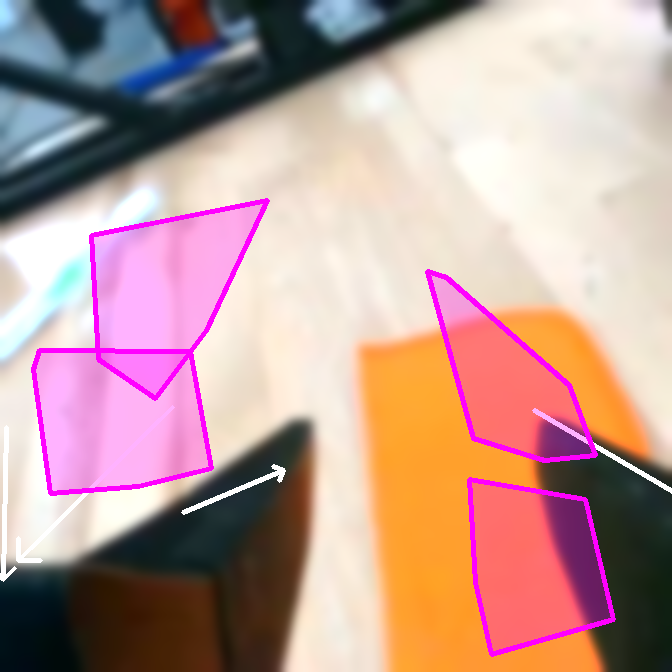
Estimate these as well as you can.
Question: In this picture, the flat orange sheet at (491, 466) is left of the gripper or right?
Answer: right

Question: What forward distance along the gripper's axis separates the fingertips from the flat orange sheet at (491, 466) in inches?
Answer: 3.8

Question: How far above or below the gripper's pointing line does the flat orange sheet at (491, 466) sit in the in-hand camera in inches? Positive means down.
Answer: 2.6

